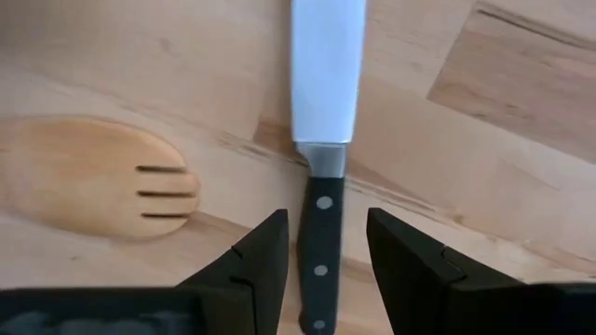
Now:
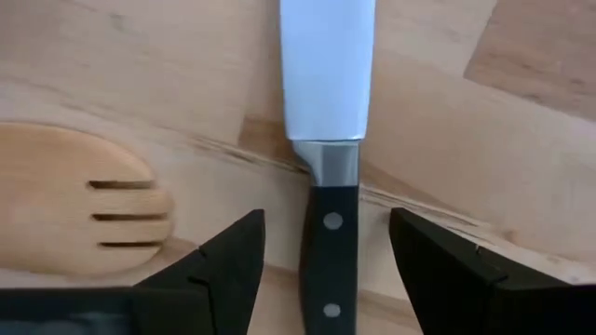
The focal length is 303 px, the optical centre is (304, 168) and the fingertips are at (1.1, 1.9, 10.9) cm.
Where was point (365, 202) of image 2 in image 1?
[349, 189]
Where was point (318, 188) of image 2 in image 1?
[314, 178]
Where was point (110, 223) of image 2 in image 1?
[151, 199]
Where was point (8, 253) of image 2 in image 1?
[71, 219]
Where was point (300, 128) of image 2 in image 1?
[302, 133]
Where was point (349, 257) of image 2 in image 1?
[335, 230]
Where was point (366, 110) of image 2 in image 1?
[352, 122]
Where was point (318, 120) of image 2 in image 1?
[316, 127]
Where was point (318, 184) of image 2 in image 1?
[314, 175]
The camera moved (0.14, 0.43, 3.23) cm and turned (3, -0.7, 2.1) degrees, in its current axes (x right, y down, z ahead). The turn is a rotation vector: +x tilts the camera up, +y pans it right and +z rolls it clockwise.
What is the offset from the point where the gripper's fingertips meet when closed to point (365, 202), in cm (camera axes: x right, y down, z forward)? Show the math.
Same point in image 1: (349, 189)
Lens distortion: small
Without the rotation = (349, 189) rotated by (-3, 0.7, -2.1) degrees = (354, 203)
Shift in x = 354 - 365 = -11 px
Pixels from centre = 354 - 304 = 50 px
Depth = (focal length * move right - pixels from centre * move ahead) / shift = (303 * 0.14 - 50 * 3.23) / (-11) = (42.42 - 161.5) / (-11) = -119.08 / (-11) = 10.8 cm
Right of the camera = (x - centre x) * depth / focal length = (365 - 304) * 10.8 / 303 = 2.2 cm
Down from the camera = (y - centre y) * depth / focal length = (202 - 168) * 10.8 / 303 = 1.2 cm
From the fingertips = (right, down, depth) - fingertips = (2.2, 1.2, 10.8) - (1.1, 1.9, 10.9) = (1.1, -0.7, -0.1) cm
Between the fingers? yes
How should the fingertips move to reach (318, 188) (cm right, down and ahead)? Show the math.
Same point in image 1: (314, 178)
Lens distortion: small
Without the rotation = (314, 178) rotated by (-3, 0.7, -2.1) degrees = (318, 193)
Shift in y = 193 - 188 = 5 px, too small to triangulate
Depth: about 9.5 cm
Right of the camera = (x - centre x) * depth / focal length = (318 - 304) * 9.5 / 303 = 0.4 cm
Down from the camera = (y - centre y) * depth / focal length = (188 - 168) * 9.5 / 303 = 0.6 cm
From the fingertips = (right, down, depth) - fingertips = (0.4, 0.6, 9.5) - (1.1, 1.9, 10.9) = (-0.7, -1.3, -1.4) cm
Between the fingers? maybe
